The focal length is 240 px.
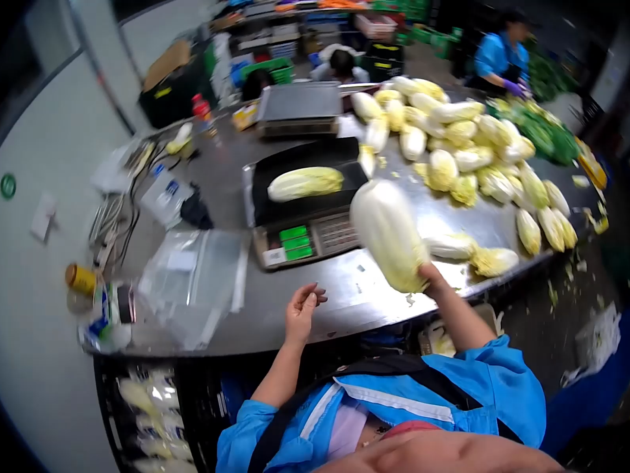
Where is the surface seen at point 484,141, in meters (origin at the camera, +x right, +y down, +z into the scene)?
(0.665, -0.372, 0.730)

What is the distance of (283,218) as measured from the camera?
0.691 meters

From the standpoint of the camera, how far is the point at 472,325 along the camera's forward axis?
1.112 ft

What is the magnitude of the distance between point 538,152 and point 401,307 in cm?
130.0

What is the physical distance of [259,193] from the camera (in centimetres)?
70.7

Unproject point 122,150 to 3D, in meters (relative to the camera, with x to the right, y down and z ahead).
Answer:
(-1.120, -0.477, 0.999)

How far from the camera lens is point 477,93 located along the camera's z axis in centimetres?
128.7

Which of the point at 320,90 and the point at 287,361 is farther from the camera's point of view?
the point at 320,90

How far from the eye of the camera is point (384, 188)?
34.3 cm

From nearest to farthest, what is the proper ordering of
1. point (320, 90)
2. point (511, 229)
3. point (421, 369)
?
point (421, 369) < point (511, 229) < point (320, 90)

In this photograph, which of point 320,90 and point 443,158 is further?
point 320,90

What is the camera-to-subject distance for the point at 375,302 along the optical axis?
0.644 metres

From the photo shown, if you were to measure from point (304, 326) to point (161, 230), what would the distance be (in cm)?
72.1

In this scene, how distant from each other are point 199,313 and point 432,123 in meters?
1.100

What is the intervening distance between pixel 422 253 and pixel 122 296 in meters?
0.979

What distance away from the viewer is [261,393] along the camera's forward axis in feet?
1.242

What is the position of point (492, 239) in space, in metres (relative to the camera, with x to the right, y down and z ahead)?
(0.647, 0.016, 0.714)

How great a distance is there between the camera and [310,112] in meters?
0.876

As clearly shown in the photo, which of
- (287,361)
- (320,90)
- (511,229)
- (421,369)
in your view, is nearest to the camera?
(421,369)

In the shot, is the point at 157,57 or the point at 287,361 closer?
the point at 287,361

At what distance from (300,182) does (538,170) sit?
52.56 inches

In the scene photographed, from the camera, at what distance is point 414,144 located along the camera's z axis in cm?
84.0

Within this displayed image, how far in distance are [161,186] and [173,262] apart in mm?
418
